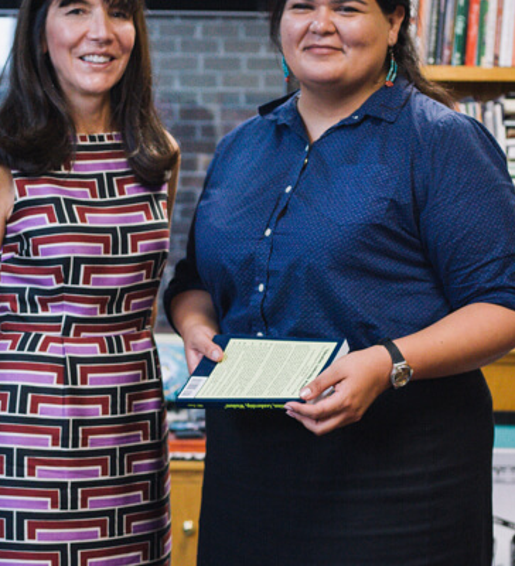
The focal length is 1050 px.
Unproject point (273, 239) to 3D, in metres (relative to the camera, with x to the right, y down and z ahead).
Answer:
(0.02, -0.06, 1.45)

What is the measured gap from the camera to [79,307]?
172 cm

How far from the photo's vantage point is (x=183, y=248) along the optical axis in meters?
3.34

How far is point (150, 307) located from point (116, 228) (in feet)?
0.54

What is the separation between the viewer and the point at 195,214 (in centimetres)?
166

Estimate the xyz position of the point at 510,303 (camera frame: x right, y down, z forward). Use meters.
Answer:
(0.32, 0.03, 1.35)

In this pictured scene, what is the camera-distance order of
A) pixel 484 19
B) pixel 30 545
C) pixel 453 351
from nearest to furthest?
1. pixel 453 351
2. pixel 30 545
3. pixel 484 19

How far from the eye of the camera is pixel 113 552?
69.6 inches

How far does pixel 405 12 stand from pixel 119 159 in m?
0.57

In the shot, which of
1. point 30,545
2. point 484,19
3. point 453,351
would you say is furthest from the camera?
point 484,19

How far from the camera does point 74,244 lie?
170cm

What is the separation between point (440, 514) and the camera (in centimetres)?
142

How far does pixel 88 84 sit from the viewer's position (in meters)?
1.75

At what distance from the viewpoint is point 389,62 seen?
1520 mm

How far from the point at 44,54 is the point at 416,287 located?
2.60 ft

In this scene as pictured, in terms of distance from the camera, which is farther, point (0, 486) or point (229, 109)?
point (229, 109)

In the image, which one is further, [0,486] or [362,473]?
[0,486]

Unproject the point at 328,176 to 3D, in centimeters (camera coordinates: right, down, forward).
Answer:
(10, -15, 146)

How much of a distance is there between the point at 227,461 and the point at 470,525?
35 cm

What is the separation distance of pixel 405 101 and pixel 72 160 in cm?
59

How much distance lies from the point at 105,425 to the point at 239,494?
33 cm

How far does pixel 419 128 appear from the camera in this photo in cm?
142
